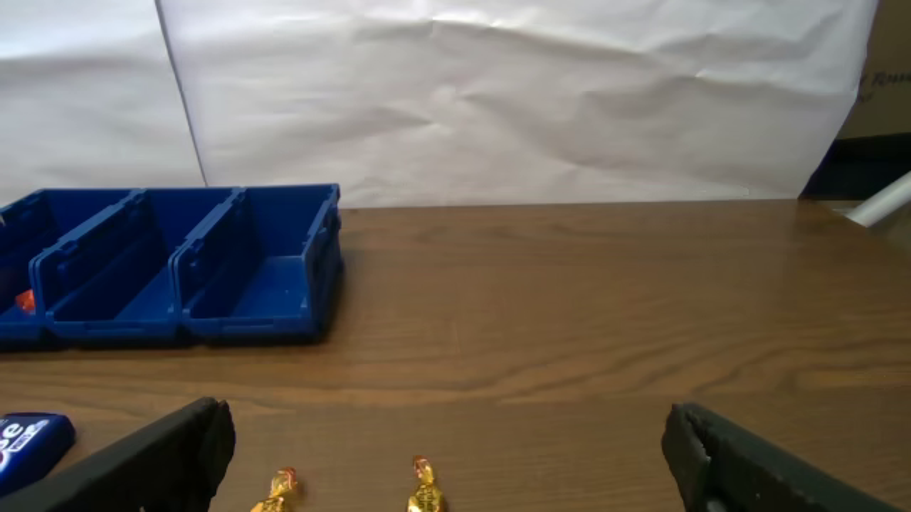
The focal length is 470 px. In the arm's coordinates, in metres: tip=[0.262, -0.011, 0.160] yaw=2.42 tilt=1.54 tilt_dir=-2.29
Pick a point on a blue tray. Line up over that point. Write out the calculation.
Blue tray: pixel (256, 290)
Going straight down, the gripper lands: below the image
Error right in the image ≈ -0.193 m
Error up in the image ≈ 0.295 m
Image right, in the arm's axes = (cos(yaw), sin(yaw)) = (cos(2.42), sin(2.42)) = (-0.751, 0.661)
Image up, in the arm's axes = (-sin(yaw), cos(yaw)) = (-0.661, -0.751)
Move = error right * image right + error up * image up = -0.193 * (-0.751, 0.661) + 0.295 * (-0.661, -0.751) = (-0.050, -0.349) m
New position = tip + move = (0.262, -0.011) + (-0.050, -0.349) = (0.212, -0.360) m
Distance to move = sqrt((-0.050)^2 + (-0.349)^2) = 0.353 m
Already lined up (within 0.02 m)? 0.353 >= 0.02, so no
